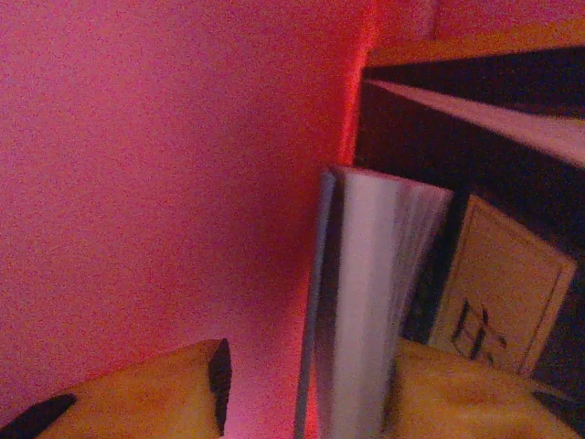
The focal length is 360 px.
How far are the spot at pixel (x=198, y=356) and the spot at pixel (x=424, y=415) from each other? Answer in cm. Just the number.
4.7
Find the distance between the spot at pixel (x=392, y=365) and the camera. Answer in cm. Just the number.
7.9
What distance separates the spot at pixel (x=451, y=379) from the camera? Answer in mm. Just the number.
68
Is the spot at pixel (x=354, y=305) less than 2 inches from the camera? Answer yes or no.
no
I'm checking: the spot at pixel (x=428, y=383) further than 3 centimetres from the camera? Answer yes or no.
yes
